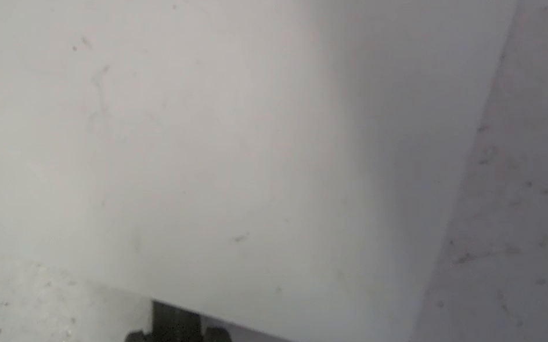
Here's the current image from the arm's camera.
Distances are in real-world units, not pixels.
1. How far apart, point to point, are the spot at (515, 17) and the spot at (213, 140)? Roughly is fine.
3 inches.
2. How far apart, point to point, are the spot at (504, 295) and the spot at (363, 222)? Roughly is fine.
2 inches.
3. How far apart, point to point, are the spot at (186, 66) and the spot at (391, 201)? Roughly is fine.
2 inches.
